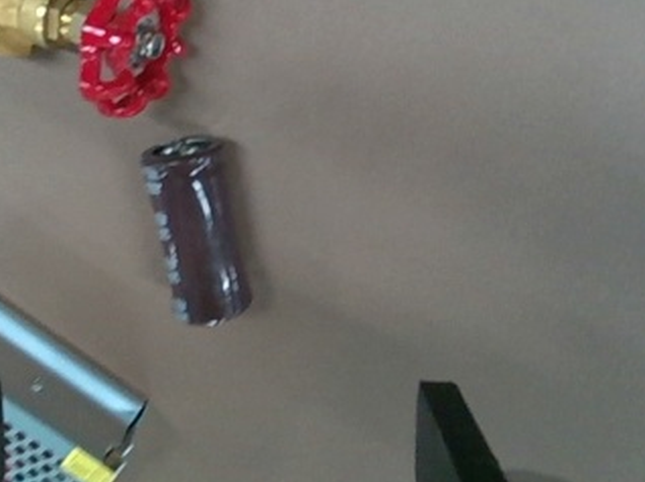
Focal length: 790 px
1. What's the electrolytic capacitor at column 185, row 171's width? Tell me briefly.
The electrolytic capacitor at column 185, row 171 is approximately 26 mm in width.
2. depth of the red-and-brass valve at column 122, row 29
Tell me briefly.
The range from the camera to the red-and-brass valve at column 122, row 29 is 236 mm.
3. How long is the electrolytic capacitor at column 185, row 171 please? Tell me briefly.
At full length, the electrolytic capacitor at column 185, row 171 measures close to 65 mm.
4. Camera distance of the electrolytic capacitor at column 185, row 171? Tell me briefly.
The distance between the lens and the electrolytic capacitor at column 185, row 171 is 263 mm.
